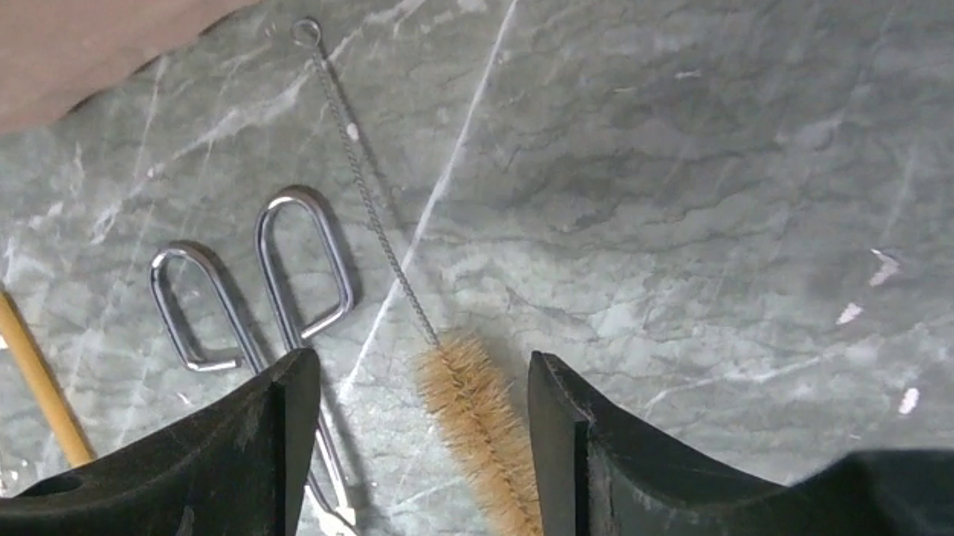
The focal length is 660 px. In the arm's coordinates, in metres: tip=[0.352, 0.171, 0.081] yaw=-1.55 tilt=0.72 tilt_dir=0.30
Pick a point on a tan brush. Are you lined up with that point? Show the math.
Tan brush: at (461, 377)
Spot straight below the gripper: (484, 300)
Gap right in the picture ≈ -0.007 m
Gap up in the picture ≈ -0.025 m
Picture right, in the arm's axes = (cos(yaw), sin(yaw)) = (cos(-1.55), sin(-1.55)) = (0.021, -1.000)
Picture up, in the arm's axes = (-sin(yaw), cos(yaw)) = (1.000, 0.021)
Move = gap right · picture right + gap up · picture up = -0.007 · (0.021, -1.000) + (-0.025) · (1.000, 0.021) = (-0.025, 0.006) m
New position = tip + move = (0.352, 0.171) + (-0.025, 0.006) = (0.327, 0.177) m
Distance to move = √((-0.025)² + 0.006²) = 0.026 m
Lined up (within 0.02 m)? 0.026 ≥ 0.02, so no
